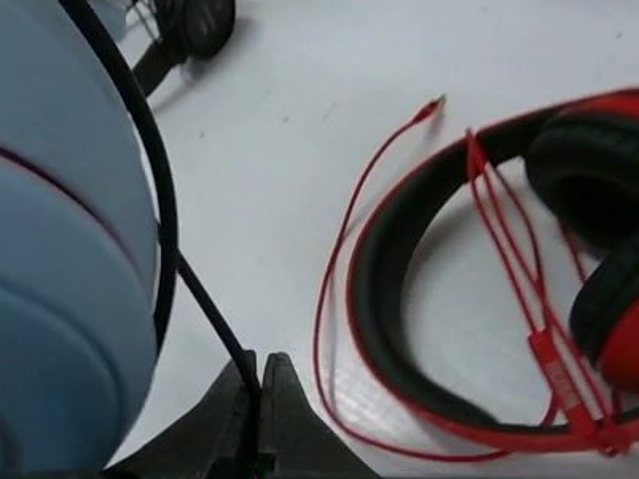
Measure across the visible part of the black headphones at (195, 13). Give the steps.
Actual size: about 7.0 cm
Endpoints: (153, 12), (235, 15)
Size in the image = sqrt((235 - 153)^2 + (15 - 12)^2) = 82 px
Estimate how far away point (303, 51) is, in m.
0.484
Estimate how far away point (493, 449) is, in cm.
28.8
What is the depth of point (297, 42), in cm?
49.4
